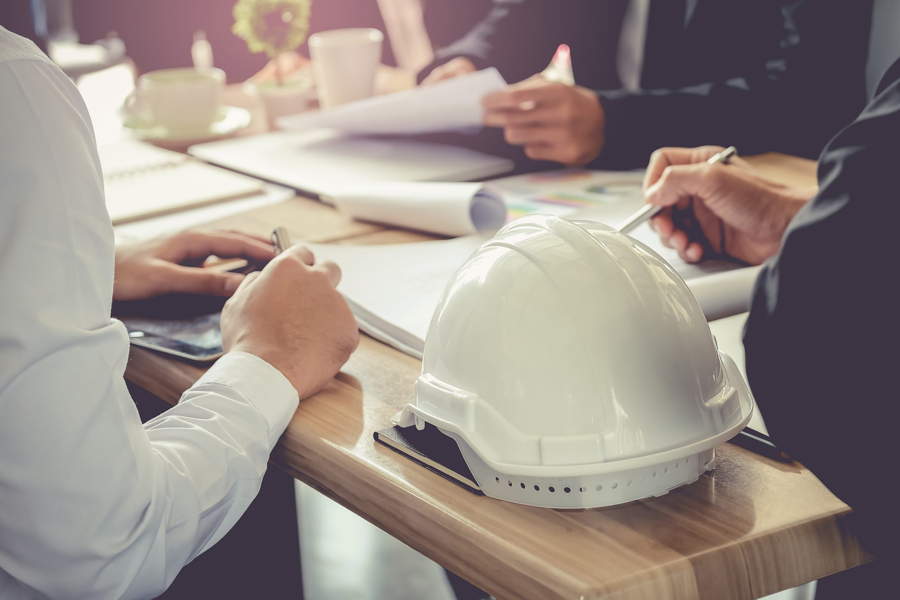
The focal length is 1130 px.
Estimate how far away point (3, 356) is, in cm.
80.7
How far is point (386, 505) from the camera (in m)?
0.855
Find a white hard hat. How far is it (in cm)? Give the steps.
Position in the image: (576, 369)
Edge pixels: (436, 315), (735, 432)
Span in the image = √((735 − 436)² + (432 − 315)²) = 321 px
True span ≈ 22.9 cm
Distance = focal length × true span / span in the image = 1130 × 22.9 / 321 = 80.6 cm
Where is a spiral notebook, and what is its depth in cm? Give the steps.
Position in the image: (164, 181)
Edge pixels: (104, 177), (263, 188)
Span in the image = √((263 − 104)² + (188 − 177)²) = 159 px
True span ≈ 21.5 cm
Distance = focal length × true span / span in the image = 1130 × 21.5 / 159 = 152.8 cm
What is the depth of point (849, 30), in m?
1.606
